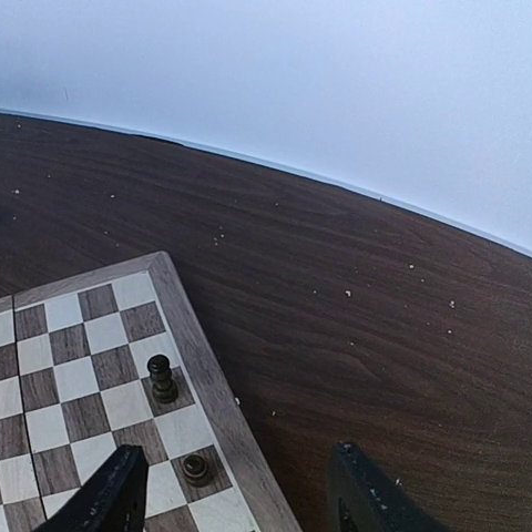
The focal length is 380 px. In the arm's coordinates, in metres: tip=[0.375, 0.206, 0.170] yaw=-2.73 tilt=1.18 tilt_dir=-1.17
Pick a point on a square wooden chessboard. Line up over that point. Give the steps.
Square wooden chessboard: at (44, 392)
Going straight down, the gripper lands at: (231, 514)
Error right in the picture ≈ -0.131 m
Error up in the picture ≈ 0.072 m
Picture right, in the arm's axes = (cos(yaw), sin(yaw)) = (cos(-2.73), sin(-2.73)) = (-0.916, -0.400)
Picture up, in the arm's axes = (-sin(yaw), cos(yaw)) = (0.400, -0.916)
Move = error right · picture right + error up · picture up = -0.131 · (-0.916, -0.400) + 0.072 · (0.400, -0.916) = (0.149, -0.014) m
Goal = tip + move = (0.375, 0.206) + (0.149, -0.014) = (0.524, 0.192) m
Distance to move = √(0.149² + (-0.014)²) = 0.150 m
Lined up already (within 0.02 m)? 0.150 ≥ 0.02, so no
